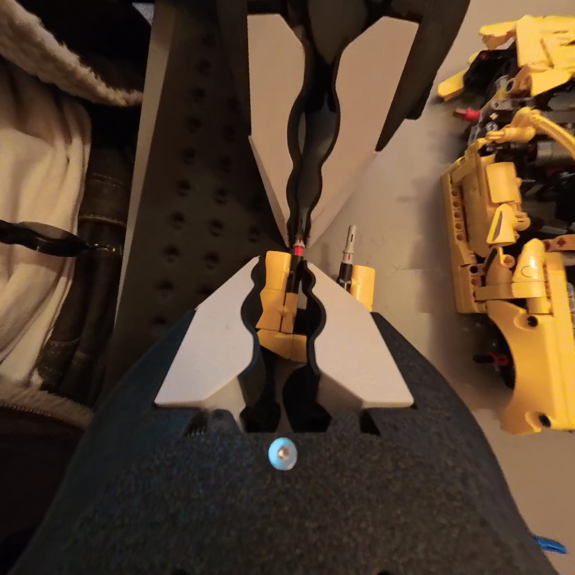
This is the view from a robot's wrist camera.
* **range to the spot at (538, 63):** 140 mm.
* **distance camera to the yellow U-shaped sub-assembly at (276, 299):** 144 mm.
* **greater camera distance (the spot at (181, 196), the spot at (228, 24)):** The spot at (181, 196).
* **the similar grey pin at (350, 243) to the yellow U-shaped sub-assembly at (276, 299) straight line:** 57 mm.
